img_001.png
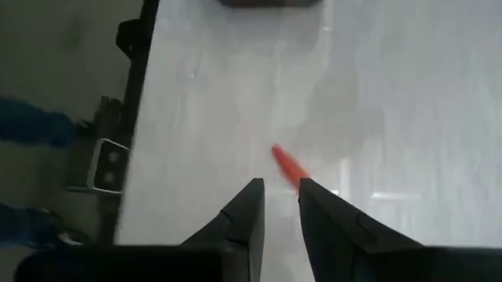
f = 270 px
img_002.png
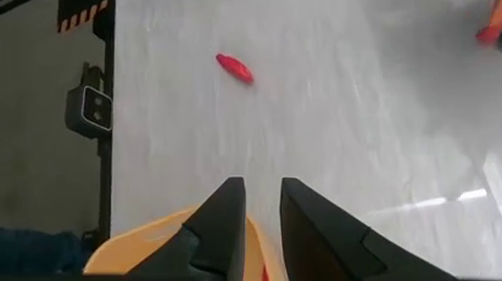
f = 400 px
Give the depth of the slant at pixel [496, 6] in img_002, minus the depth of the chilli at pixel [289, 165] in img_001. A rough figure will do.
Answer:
5 cm
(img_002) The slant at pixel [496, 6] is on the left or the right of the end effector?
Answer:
Right
